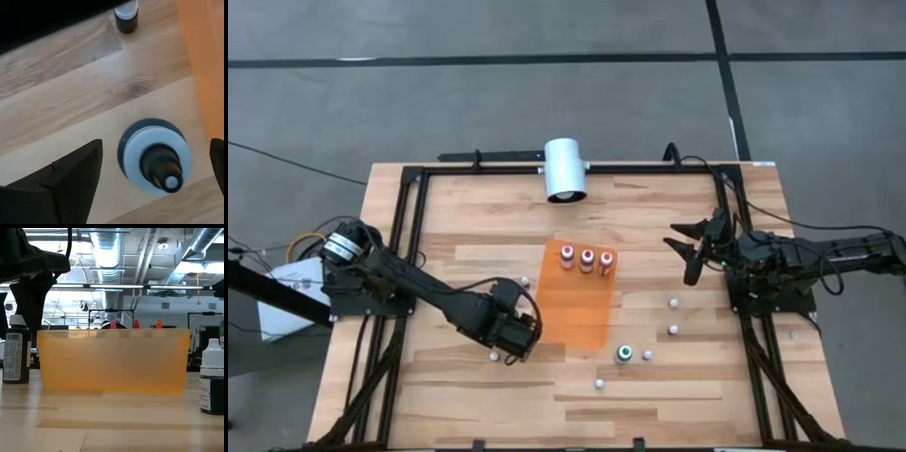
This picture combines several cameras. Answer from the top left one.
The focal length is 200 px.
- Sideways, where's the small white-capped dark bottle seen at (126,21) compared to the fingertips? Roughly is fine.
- left by 2 centimeters
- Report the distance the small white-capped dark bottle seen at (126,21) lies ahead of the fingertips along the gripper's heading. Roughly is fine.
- 7 centimeters
